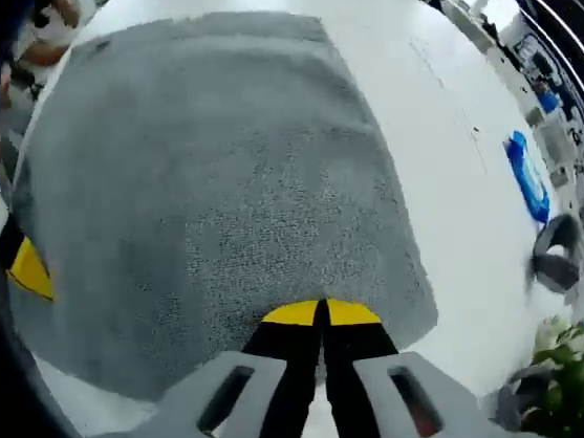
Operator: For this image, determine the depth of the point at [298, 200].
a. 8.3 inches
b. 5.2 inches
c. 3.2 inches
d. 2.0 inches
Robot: b.
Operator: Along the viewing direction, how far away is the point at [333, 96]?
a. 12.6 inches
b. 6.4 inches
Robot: b.
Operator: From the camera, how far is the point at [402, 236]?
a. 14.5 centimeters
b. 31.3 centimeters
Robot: a.
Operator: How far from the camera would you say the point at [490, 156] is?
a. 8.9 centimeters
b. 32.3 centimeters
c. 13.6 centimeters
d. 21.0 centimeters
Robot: d.
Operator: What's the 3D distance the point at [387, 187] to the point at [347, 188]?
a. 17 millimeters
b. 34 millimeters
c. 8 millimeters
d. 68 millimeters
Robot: b.
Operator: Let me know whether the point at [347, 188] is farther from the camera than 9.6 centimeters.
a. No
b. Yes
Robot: b.
